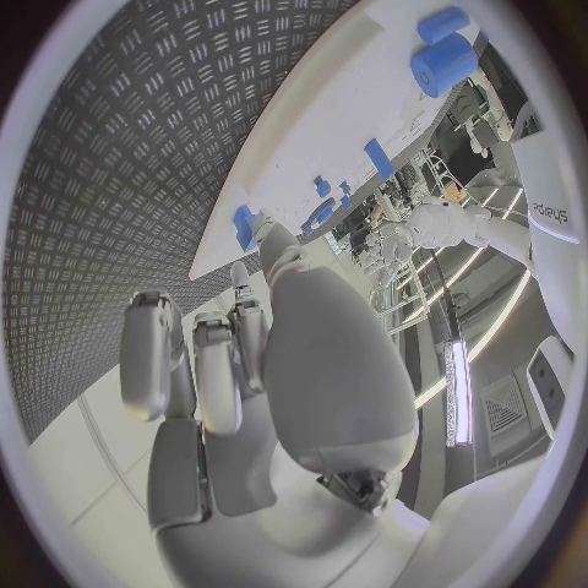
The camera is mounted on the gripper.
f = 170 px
Q: The small blue peg at (245, 226) or point (396, 147), which one's closer?
A: The small blue peg at (245, 226).
Q: Looking at this photo, would you say point (156, 282) is nearer to the camera than point (266, 173)? (yes/no)
A: No.
Q: Range to point (271, 116)? A rough figure will do.
A: 69 millimeters.
Q: distance camera point (281, 162)
A rough figure will do.
A: 89 millimeters.
Q: how far between point (297, 205) and the small blue peg at (245, 226)
A rough figure will do.
A: 103 millimeters.
Q: Kindly provide the distance between point (281, 162) and point (156, 282). A rough figure will do.
A: 136 millimeters.
Q: Give the 3D distance separating point (396, 147) and point (202, 210). A rough figure will do.
A: 332 millimeters.
Q: distance camera point (202, 210)
A rough figure will do.
A: 105 millimeters.
